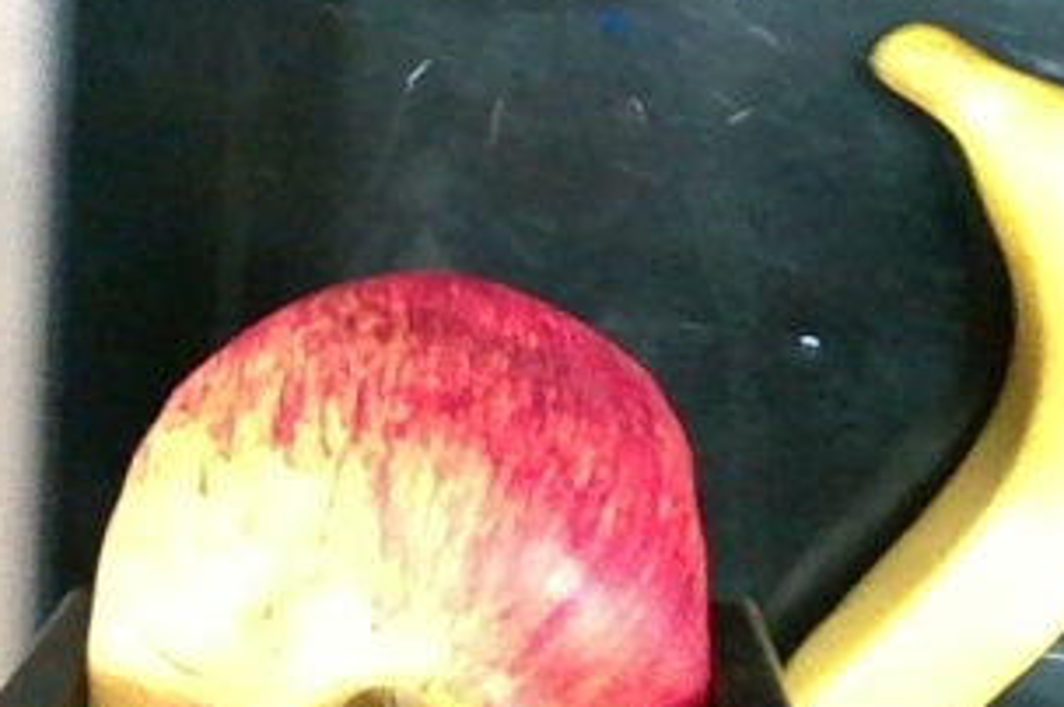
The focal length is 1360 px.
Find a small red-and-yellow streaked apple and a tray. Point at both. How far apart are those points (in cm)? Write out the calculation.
Small red-and-yellow streaked apple: at (400, 635), depth ~ 12.5 cm
Tray: at (533, 40), depth ~ 34.0 cm
Offset in the image plane ~ 8.0 cm
Depth offset = 34.0 - 12.5 = 21.5 cm
Distance = sqrt(offset in the image plane**2 + depth offset**2) = sqrt(8.0**2 + 21.5**2) = 22.9 cm
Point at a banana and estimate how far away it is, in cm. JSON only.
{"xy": [985, 582], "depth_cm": 31.0}
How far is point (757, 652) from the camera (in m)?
0.14
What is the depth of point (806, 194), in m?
0.34
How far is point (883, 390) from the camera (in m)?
0.34
